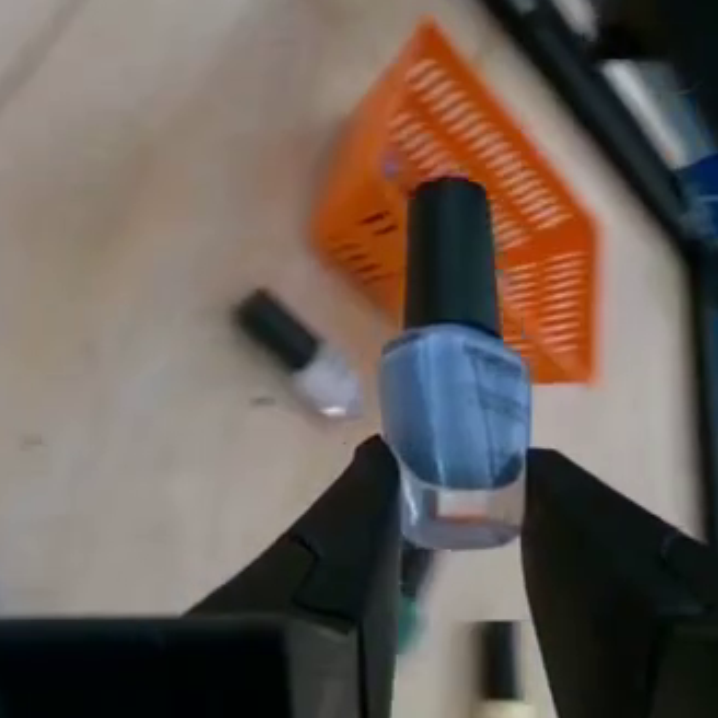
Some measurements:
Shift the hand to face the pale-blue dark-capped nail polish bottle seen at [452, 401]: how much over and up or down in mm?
1mm left; 14mm up.
